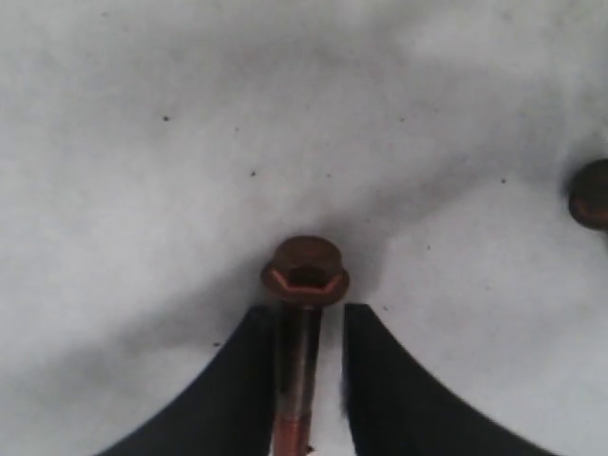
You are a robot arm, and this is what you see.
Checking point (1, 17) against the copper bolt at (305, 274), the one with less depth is point (1, 17).
